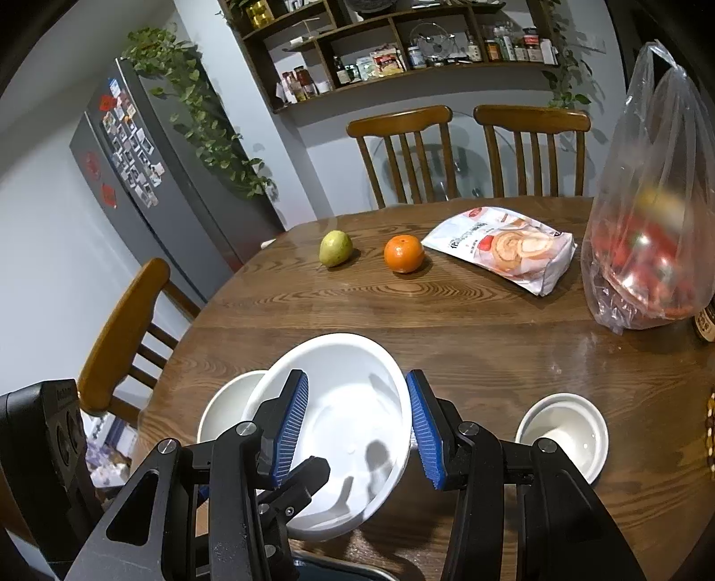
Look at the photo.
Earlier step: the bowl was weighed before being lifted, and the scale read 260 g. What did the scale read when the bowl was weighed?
260 g
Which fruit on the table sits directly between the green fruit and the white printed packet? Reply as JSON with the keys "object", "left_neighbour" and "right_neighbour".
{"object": "orange fruit", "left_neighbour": "green fruit", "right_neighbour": "white printed packet"}
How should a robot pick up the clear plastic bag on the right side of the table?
Grip it by the gathered plastic at the top and lift slowly so the contents aren't squashed and the bag doesn't tear.
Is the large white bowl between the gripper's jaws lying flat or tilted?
The large white bowl is tilted, with its open side facing the camera.
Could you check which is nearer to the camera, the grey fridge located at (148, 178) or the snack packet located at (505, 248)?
the snack packet
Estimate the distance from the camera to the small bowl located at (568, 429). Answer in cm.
17.1 cm
